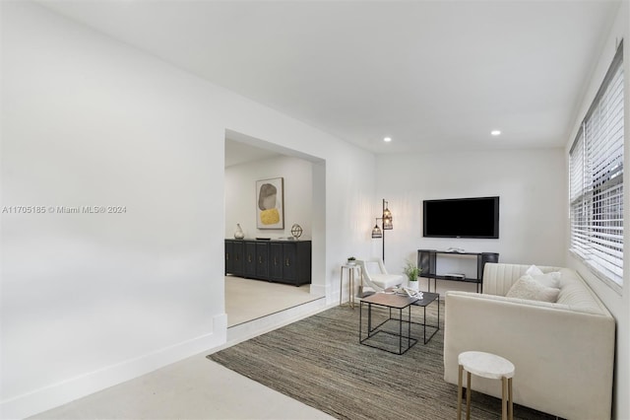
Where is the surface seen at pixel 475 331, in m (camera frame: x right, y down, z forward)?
(1.11, 0.84, 2.29)

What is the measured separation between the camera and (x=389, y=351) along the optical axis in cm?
325

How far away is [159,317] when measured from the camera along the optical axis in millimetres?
2814

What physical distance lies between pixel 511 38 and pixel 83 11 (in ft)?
9.80

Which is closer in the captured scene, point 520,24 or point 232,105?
point 520,24

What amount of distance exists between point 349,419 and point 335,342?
4.41ft

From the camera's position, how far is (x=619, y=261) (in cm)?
210

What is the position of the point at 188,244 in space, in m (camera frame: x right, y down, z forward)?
(-1.17, 0.31, 3.06)

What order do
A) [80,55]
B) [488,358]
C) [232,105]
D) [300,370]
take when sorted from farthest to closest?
[232,105] > [300,370] > [80,55] > [488,358]

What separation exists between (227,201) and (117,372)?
5.83m

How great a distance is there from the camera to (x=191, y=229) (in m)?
3.09

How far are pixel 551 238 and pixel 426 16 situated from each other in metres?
4.63

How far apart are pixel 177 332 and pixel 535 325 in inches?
110

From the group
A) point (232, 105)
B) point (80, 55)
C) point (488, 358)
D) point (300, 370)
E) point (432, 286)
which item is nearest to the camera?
point (488, 358)

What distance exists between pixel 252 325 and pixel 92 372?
1.67 m

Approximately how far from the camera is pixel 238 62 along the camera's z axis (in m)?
2.86

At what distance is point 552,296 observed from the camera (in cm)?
265

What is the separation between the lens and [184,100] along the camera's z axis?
305 cm

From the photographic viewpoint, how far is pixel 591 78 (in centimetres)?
291

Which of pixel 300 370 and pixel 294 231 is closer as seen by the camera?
pixel 300 370

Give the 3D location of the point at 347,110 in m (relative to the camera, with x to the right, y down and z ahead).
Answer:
(0.40, -1.20, 4.02)

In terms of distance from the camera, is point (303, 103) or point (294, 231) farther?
point (294, 231)

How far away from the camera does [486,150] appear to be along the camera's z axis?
5.67m
